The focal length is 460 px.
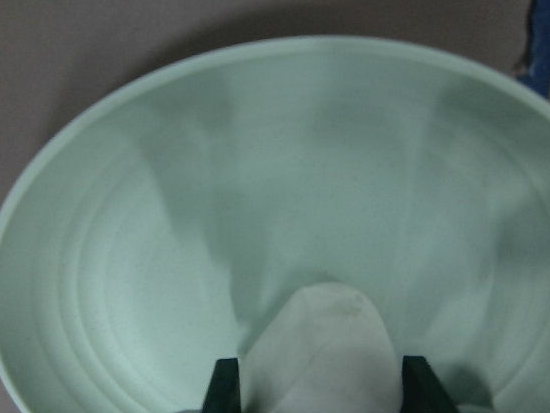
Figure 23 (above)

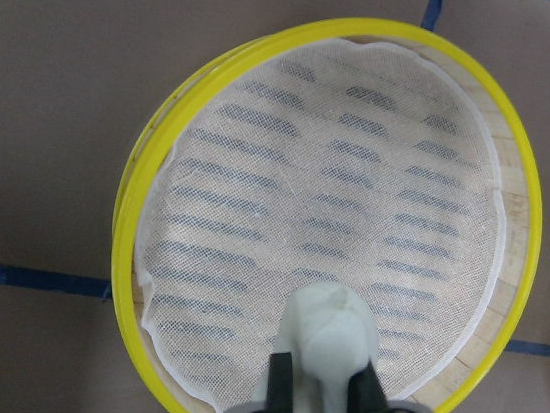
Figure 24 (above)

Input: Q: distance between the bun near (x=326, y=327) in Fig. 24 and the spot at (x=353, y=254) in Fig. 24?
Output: 10.3 centimeters.
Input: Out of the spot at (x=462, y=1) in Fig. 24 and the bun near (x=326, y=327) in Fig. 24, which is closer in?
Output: The bun near (x=326, y=327) in Fig. 24.
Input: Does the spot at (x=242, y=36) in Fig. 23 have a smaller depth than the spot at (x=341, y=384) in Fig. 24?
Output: Yes.
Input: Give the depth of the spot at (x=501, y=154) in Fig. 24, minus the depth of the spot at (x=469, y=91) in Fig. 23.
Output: 14.2 centimeters.
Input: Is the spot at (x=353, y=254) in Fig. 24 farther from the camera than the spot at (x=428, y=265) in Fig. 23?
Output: Yes.
